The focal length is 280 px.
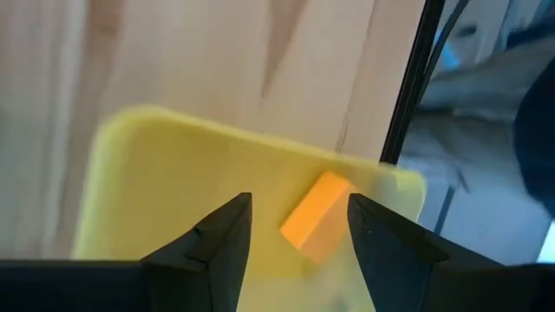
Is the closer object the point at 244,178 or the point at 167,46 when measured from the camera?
the point at 167,46

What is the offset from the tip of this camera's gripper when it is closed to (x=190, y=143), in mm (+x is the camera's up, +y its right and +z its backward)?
(29, -67, -70)

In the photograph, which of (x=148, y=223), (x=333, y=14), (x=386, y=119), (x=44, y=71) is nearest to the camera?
(x=44, y=71)

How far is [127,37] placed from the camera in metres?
0.154

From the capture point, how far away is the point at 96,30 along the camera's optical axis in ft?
0.482

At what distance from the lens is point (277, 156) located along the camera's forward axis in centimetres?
20.8

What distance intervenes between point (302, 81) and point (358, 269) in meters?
0.161

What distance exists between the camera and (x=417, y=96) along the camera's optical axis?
0.254m

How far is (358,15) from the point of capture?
8.30 inches

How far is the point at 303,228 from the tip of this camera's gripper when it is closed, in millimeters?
103

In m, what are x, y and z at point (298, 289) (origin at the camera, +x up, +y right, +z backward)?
(-0.114, 0.017, -0.244)

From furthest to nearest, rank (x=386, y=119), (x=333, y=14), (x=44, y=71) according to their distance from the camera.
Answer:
1. (x=386, y=119)
2. (x=333, y=14)
3. (x=44, y=71)

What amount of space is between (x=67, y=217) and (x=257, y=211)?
118mm

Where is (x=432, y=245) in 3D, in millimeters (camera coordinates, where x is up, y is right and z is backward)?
(-21, 37, -67)

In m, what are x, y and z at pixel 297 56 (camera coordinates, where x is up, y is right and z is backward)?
(0.072, 0.013, -0.198)

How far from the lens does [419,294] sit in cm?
6.4

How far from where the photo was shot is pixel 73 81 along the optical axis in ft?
0.485

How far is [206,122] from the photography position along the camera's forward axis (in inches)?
7.15

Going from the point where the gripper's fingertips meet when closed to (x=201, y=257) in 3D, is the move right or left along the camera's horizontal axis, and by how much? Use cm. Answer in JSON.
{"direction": "left", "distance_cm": 2.7}

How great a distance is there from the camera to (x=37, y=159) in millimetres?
149

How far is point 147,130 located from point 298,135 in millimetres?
104

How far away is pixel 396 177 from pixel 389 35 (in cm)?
12.0

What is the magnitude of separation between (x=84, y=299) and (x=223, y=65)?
0.163 metres

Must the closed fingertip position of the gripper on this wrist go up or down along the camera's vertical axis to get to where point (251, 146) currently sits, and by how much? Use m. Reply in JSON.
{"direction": "up", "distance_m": 0.027}

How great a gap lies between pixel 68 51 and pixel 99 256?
0.120 metres

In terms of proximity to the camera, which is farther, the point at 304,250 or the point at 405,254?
the point at 304,250

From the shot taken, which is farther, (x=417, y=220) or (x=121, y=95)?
(x=417, y=220)
